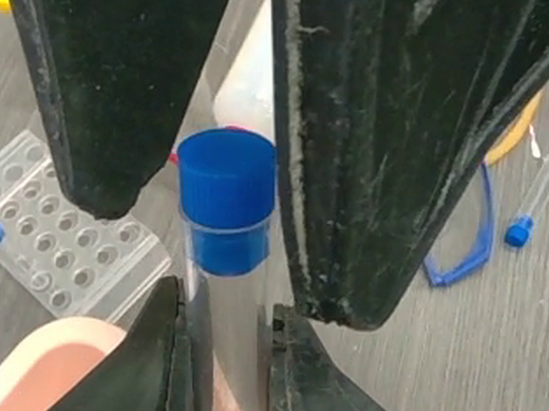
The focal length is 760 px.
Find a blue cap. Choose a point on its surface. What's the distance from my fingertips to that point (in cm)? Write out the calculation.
Where the fingertips would meet: at (240, 318), depth ~ 14.9 cm
Blue cap: at (228, 158), depth ~ 9.6 cm
Forward = object depth - fingertip depth = 9.6 - 14.9 = -5.3 cm
Right of the fingertips ~ 0.0 cm
Down from the fingertips ~ -2.7 cm
Straight-line distance = sqrt(forward**2 + right**2 + down**2) = sqrt((-5.3)**2 + 0.0**2 + (-2.7)**2) = 5.9 cm
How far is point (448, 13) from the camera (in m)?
0.078
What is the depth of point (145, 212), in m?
0.505
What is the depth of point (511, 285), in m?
0.445
